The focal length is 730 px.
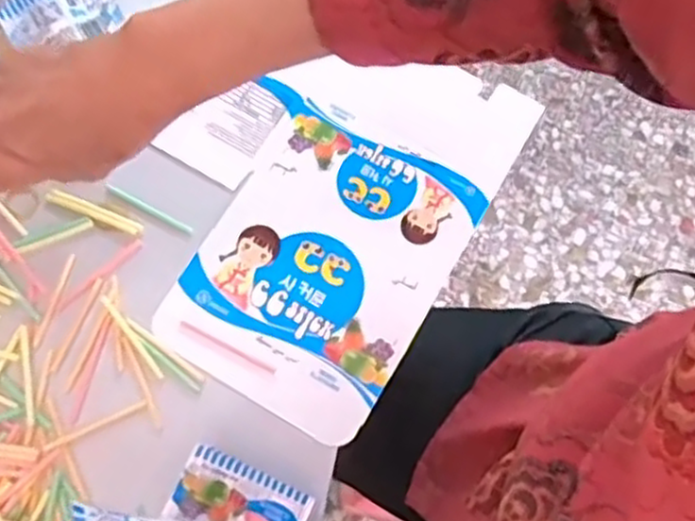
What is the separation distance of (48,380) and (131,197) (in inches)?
4.75

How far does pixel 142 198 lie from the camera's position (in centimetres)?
46.0

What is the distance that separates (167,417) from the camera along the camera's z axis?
16.46 inches

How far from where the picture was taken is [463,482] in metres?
0.51

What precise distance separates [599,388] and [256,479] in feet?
0.62

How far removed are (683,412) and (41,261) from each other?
355 mm

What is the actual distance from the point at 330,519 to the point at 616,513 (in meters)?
0.74

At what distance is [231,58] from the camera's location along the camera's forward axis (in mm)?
348

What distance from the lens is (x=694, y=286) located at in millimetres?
1154

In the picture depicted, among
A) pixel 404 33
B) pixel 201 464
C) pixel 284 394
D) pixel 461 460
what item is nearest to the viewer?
pixel 404 33

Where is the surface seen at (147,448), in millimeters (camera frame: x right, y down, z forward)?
(-112, 106, 414)

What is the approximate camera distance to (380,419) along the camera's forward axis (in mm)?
626

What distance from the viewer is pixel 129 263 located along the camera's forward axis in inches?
17.44

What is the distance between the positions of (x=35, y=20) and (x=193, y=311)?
0.672 feet

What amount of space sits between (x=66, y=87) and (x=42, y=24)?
13.0 centimetres

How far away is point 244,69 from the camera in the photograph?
35.1 centimetres

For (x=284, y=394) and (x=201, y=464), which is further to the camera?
(x=284, y=394)

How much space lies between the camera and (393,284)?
17.60 inches

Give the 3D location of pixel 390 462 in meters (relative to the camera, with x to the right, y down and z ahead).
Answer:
(0.036, 0.170, 0.616)

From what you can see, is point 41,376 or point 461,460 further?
point 461,460

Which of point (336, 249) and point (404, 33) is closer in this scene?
point (404, 33)

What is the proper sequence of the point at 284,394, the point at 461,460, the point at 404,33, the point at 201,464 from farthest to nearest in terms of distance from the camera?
1. the point at 461,460
2. the point at 284,394
3. the point at 201,464
4. the point at 404,33

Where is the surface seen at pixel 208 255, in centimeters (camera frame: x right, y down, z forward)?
(-8.5, -0.3, 44.9)
